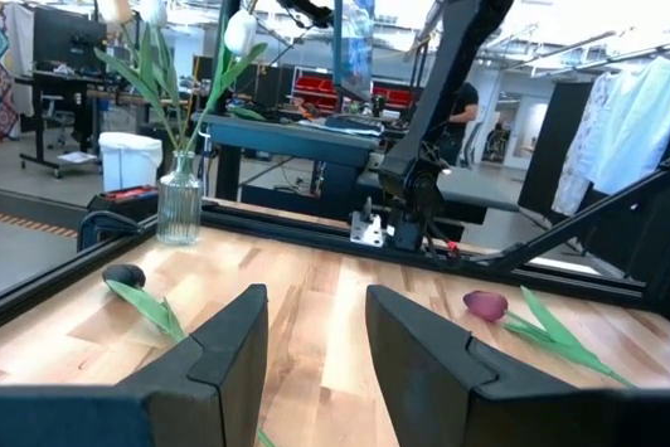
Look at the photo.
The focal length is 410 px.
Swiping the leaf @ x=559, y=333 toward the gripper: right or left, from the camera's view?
left
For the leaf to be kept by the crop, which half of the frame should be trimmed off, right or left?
left
